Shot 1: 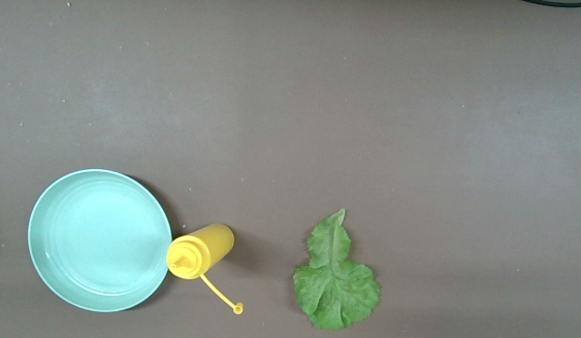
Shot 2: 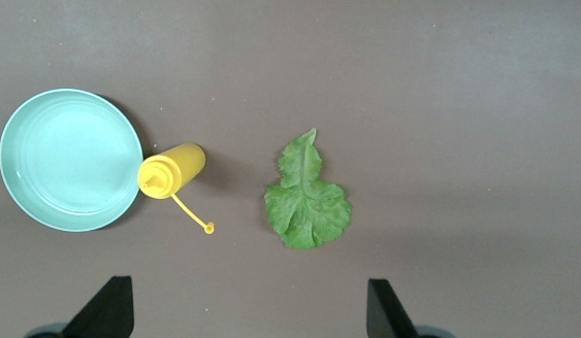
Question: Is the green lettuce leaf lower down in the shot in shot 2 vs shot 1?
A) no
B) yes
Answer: A

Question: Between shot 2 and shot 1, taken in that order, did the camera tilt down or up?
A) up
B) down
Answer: A

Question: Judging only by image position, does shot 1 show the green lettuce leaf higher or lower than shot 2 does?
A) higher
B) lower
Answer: B

